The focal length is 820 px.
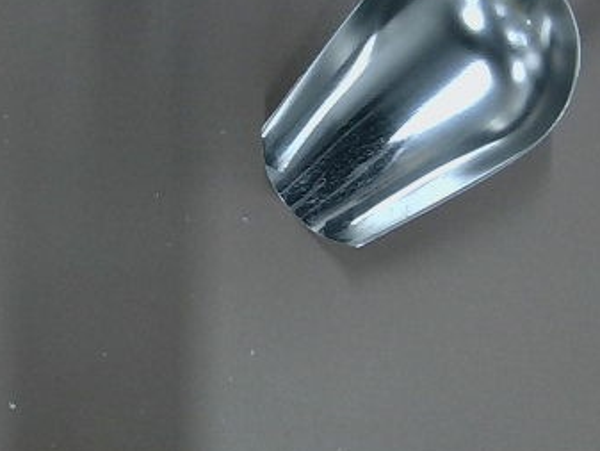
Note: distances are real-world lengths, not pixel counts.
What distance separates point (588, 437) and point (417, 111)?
0.560 feet

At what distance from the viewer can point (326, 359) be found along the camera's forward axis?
1.273ft

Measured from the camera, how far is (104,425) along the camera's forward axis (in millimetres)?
389

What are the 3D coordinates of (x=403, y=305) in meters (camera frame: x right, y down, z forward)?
(0.048, 0.037, 0.388)

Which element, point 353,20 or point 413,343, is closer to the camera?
point 353,20

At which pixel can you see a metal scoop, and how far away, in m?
(424,95), 0.363 m

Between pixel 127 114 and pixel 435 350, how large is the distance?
0.600ft

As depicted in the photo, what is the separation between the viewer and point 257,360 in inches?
15.28

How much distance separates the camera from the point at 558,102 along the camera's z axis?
34.9cm

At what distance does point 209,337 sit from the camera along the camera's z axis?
388mm

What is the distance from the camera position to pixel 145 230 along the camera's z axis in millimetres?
389

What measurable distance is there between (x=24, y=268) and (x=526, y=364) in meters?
0.241

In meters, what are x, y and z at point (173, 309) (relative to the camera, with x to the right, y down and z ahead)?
(-0.060, 0.040, 0.388)

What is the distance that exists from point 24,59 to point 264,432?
0.693ft

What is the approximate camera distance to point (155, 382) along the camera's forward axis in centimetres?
38.8

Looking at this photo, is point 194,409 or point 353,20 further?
point 194,409

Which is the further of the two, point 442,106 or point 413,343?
point 413,343

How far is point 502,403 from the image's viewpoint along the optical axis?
0.388m
